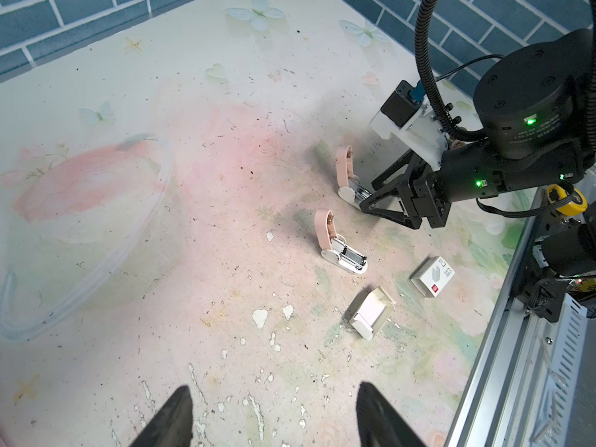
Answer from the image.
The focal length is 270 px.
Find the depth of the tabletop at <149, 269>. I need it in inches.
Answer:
11.6 in.
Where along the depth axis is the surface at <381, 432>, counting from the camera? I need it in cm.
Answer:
7.0 cm.
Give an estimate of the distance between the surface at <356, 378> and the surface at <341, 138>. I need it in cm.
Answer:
33.9 cm.
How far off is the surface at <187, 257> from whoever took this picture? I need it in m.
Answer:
0.313 m.
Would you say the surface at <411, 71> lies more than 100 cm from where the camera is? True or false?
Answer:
False.
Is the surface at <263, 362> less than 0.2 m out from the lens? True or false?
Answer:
False.
